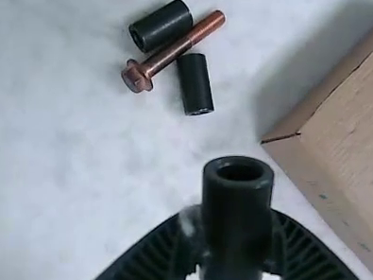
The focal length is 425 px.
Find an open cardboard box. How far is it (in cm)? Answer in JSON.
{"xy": [346, 199], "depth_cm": 23.1}
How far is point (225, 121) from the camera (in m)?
0.261
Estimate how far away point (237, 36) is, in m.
0.270
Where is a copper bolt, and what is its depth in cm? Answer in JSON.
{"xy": [174, 47], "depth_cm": 24.3}
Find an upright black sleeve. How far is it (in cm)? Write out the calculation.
Pixel: (237, 200)
Opposite edges: (202, 225), (272, 227)
Apparent span = √((272 − 202)² + (227 − 225)²) = 70 px
Actual span ≈ 2.0 cm
Depth = focal length × actual span ÷ apparent span = 425 × 2.0 ÷ 70 = 12.1 cm
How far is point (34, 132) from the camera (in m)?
0.226
